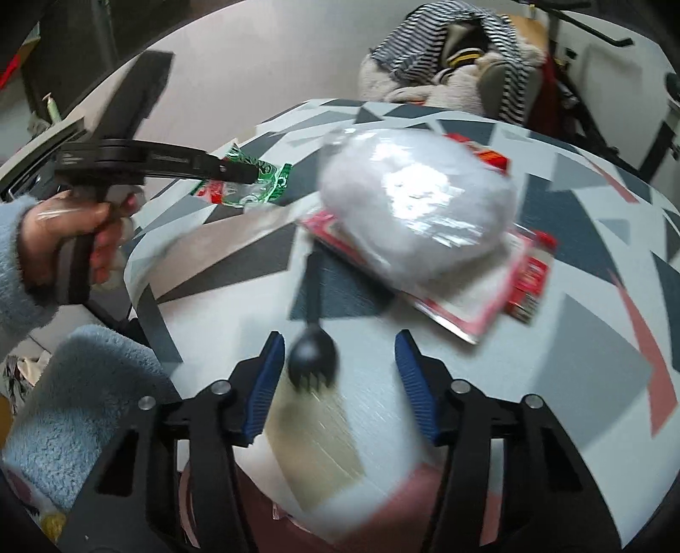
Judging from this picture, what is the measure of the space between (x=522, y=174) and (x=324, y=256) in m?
0.244

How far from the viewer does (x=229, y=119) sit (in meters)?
0.922

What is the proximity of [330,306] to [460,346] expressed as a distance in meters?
0.083

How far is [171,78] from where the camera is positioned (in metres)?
0.691

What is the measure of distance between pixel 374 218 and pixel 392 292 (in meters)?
0.054

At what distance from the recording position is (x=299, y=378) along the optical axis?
5.28 inches

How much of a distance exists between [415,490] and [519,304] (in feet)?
0.378

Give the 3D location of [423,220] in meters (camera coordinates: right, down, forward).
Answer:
(0.039, -0.025, 0.118)

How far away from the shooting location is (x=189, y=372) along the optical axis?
15.0 cm

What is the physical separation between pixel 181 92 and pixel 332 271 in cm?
116.9

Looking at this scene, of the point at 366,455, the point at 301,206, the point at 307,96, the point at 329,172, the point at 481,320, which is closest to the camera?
the point at 366,455

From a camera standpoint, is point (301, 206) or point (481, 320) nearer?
point (481, 320)

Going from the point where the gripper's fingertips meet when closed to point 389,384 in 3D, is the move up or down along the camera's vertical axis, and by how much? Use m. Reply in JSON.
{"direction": "down", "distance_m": 0.021}

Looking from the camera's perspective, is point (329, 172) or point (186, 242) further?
point (186, 242)

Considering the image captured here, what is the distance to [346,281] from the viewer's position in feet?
0.576

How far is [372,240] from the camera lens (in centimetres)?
12.9

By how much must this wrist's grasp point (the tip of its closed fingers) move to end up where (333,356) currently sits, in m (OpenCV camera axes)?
(-0.005, 0.009, 0.006)

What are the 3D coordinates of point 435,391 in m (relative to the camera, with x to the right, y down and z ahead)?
(0.032, 0.039, 0.077)

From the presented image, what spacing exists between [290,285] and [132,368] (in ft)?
0.966

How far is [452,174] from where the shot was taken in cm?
11.7

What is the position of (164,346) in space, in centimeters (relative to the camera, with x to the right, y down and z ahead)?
(-14.2, 6.0, 16.9)

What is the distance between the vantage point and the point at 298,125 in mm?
447

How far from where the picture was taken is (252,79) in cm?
81.3

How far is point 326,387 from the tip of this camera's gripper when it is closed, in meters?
0.026

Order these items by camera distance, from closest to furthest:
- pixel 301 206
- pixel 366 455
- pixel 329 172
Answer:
pixel 366 455, pixel 329 172, pixel 301 206

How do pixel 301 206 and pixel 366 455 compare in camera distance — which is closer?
pixel 366 455

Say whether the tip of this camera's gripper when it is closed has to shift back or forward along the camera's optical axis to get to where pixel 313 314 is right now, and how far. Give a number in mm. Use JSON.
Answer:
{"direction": "forward", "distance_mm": 33}
